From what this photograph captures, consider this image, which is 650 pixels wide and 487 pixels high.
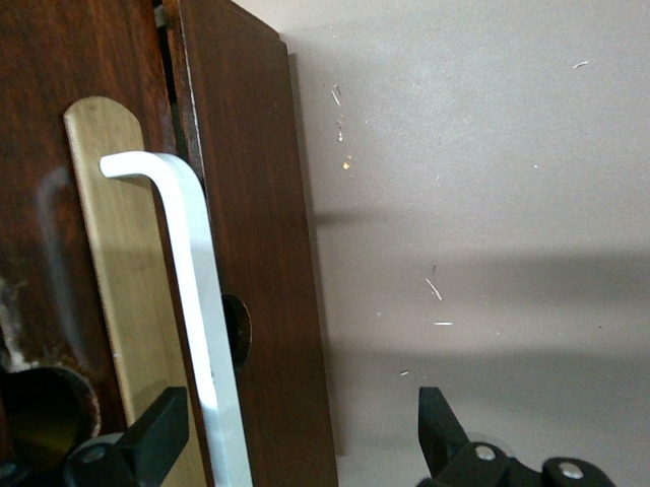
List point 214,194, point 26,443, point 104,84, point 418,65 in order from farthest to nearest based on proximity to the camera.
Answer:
point 418,65 → point 214,194 → point 104,84 → point 26,443

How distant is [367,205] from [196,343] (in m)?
0.161

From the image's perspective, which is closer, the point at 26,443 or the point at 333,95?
the point at 26,443

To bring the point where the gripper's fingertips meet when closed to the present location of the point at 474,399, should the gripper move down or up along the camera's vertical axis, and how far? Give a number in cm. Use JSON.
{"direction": "down", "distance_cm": 3.8}

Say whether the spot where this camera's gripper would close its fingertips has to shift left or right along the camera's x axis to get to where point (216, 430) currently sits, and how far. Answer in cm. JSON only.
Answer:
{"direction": "left", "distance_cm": 2.8}

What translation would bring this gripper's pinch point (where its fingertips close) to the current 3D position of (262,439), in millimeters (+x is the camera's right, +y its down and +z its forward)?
(-24, 40, 43)

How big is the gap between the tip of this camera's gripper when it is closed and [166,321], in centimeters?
6.4

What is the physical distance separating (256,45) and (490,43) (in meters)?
0.131

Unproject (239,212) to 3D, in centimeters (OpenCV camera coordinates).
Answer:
(-4.5, -1.8, 19.7)

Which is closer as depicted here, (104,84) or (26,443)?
(26,443)

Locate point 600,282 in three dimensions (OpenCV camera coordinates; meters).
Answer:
(0.154, 0.020, 0.220)

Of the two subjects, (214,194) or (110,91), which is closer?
(110,91)

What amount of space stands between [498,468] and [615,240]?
0.572 feet

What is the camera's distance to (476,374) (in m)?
0.256

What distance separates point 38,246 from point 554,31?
0.829ft

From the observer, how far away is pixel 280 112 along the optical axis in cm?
24.3

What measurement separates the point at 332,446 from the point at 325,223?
0.167 m

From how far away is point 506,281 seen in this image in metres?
0.239

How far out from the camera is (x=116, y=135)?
140mm

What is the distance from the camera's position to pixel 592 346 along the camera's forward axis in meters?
0.228

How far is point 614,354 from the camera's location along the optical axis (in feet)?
0.736

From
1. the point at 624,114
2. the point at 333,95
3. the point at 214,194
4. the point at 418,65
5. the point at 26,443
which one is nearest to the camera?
the point at 26,443

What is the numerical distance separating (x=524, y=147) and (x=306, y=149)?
13.7 cm

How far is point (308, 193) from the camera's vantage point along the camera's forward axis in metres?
0.277

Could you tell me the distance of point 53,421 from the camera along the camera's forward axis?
0.411 feet

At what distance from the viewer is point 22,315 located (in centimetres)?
11.1

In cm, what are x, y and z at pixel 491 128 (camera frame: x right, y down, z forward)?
(9.4, -6.9, 22.7)
